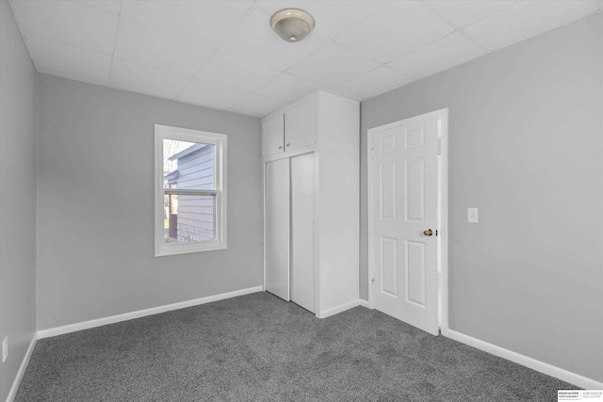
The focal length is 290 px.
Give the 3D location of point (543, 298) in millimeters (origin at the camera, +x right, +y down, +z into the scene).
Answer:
(1752, 710, 2094)

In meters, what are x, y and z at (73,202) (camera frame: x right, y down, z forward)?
(-2.23, 0.02, 2.82)

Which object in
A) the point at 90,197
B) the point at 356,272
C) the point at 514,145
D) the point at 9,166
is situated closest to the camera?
the point at 9,166

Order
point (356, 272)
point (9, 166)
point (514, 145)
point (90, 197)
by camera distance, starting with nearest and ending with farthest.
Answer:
point (9, 166) < point (514, 145) < point (90, 197) < point (356, 272)

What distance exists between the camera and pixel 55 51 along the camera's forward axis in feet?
7.56

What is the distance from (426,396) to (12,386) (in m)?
2.65

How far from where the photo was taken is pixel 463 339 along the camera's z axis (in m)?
2.53

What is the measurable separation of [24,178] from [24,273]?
738 millimetres

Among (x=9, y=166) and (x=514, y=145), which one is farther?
(x=514, y=145)

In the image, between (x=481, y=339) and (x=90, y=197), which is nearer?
(x=481, y=339)

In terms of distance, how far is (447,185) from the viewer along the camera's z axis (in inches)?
104

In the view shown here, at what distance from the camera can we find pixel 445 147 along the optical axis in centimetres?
266

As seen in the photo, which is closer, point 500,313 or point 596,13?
point 596,13

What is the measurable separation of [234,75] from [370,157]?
1.70 m

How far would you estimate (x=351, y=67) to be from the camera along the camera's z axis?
2.59 m

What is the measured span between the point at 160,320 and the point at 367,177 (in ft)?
9.04

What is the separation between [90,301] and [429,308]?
3349 mm

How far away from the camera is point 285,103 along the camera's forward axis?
11.5ft

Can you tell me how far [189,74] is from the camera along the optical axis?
2.74 meters

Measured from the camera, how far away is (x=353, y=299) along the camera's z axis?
3.44 metres

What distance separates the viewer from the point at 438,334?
268 cm

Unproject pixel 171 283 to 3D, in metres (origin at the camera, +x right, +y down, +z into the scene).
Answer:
(-1.53, 0.97, 3.38)

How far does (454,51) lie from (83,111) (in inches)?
137
